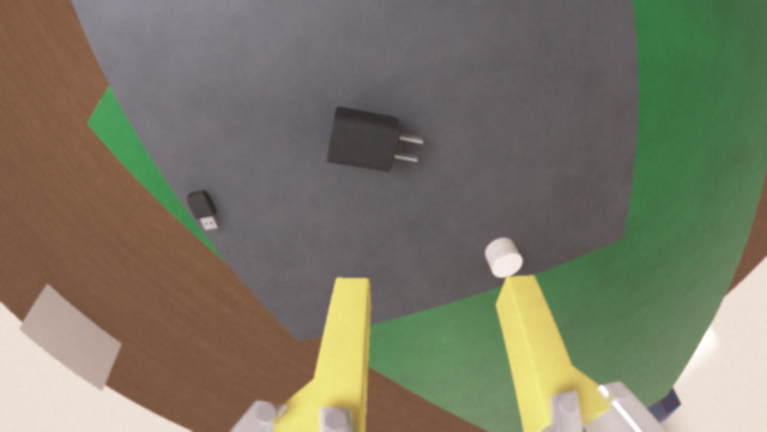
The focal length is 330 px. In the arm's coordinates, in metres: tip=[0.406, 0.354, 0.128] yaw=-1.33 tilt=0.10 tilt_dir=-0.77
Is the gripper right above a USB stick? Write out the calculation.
USB stick: pixel (203, 209)
Where the gripper would land: (393, 130)
Error right in the image ~ -0.144 m
Error up in the image ~ -0.049 m
Image right, in the arm's axes = (cos(yaw), sin(yaw)) = (cos(-1.33), sin(-1.33)) = (0.238, -0.971)
Image up, in the arm's axes = (-sin(yaw), cos(yaw)) = (0.971, 0.238)
Move = error right * image right + error up * image up = -0.144 * (0.238, -0.971) + (-0.049) * (0.971, 0.238) = (-0.082, 0.128) m
Goal = tip + move = (0.406, 0.354) + (-0.082, 0.128) = (0.324, 0.482) m
Length of the move = sqrt((-0.082)**2 + 0.128**2) = 0.152 m
Lined up (within 0.02 m)? 0.152 >= 0.02, so no
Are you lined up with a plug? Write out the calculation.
Plug: pixel (367, 139)
Where the gripper would land: (393, 130)
Error right in the image ~ -0.018 m
Error up in the image ~ 0.005 m (as if seen from straight overhead; perspective puts the point's pixel below the landing spot)
Image right, in the arm's axes = (cos(yaw), sin(yaw)) = (cos(-1.33), sin(-1.33)) = (0.238, -0.971)
Image up, in the arm's axes = (-sin(yaw), cos(yaw)) = (0.971, 0.238)
Move = error right * image right + error up * image up = -0.018 * (0.238, -0.971) + 0.005 * (0.971, 0.238) = (0.001, 0.019) m
Goal = tip + move = (0.406, 0.354) + (0.001, 0.019) = (0.407, 0.373) m
Length of the move = sqrt(0.001**2 + 0.019**2) = 0.019 m
Lined up (within 0.02 m)? 0.019 < 0.02, so yes
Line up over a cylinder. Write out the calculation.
Cylinder: pixel (503, 257)
Where the gripper would land: (393, 130)
Error right in the image ~ 0.090 m
Error up in the image ~ -0.099 m
Image right, in the arm's axes = (cos(yaw), sin(yaw)) = (cos(-1.33), sin(-1.33)) = (0.238, -0.971)
Image up, in the arm's axes = (-sin(yaw), cos(yaw)) = (0.971, 0.238)
Move = error right * image right + error up * image up = 0.090 * (0.238, -0.971) + (-0.099) * (0.971, 0.238) = (-0.075, -0.111) m
Goal = tip + move = (0.406, 0.354) + (-0.075, -0.111) = (0.331, 0.243) m
Length of the move = sqrt((-0.075)**2 + (-0.111)**2) = 0.134 m
Lined up before the move (within 0.02 m)? 0.134 >= 0.02, so no
